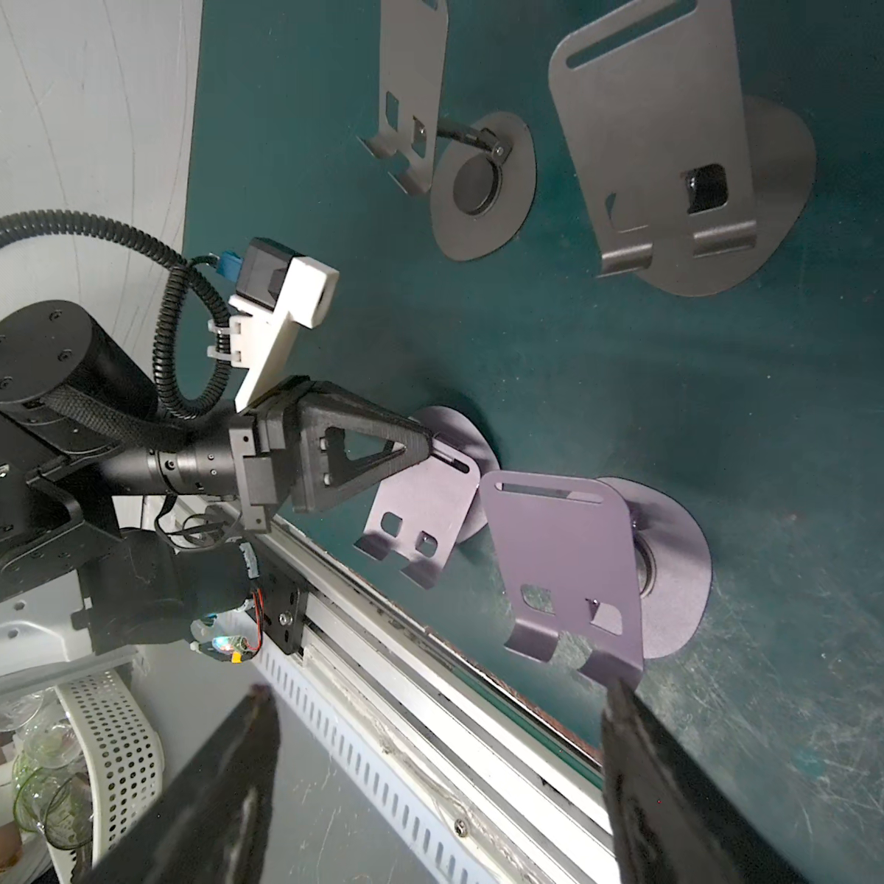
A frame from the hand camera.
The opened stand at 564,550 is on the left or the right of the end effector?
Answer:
Right
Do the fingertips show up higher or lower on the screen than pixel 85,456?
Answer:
Lower
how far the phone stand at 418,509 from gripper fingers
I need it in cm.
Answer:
24.7 centimeters
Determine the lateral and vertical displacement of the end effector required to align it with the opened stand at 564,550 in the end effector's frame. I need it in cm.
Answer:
Right 4.6 centimeters, down 3.6 centimeters
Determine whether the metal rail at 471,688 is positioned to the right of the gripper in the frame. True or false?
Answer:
True
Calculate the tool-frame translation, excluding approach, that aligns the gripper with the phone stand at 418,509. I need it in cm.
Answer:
Left 1.5 centimeters, down 10.9 centimeters
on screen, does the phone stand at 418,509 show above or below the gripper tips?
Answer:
Above
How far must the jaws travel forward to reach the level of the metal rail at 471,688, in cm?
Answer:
16.6 centimeters
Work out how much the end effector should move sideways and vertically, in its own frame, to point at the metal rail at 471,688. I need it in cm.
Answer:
Right 2.1 centimeters, down 20.6 centimeters
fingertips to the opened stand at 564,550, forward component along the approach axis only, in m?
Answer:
0.091 meters
